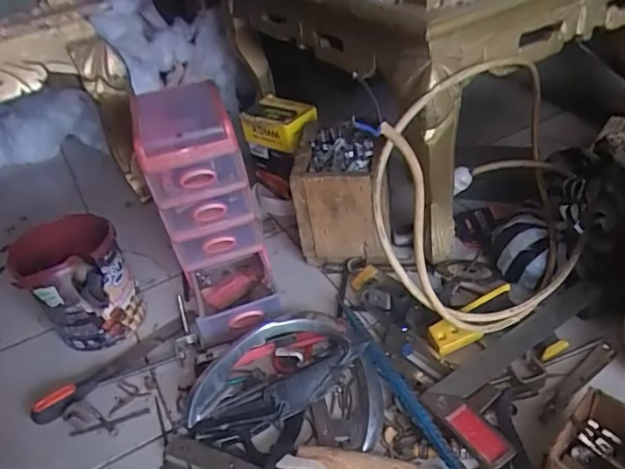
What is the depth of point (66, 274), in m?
0.73
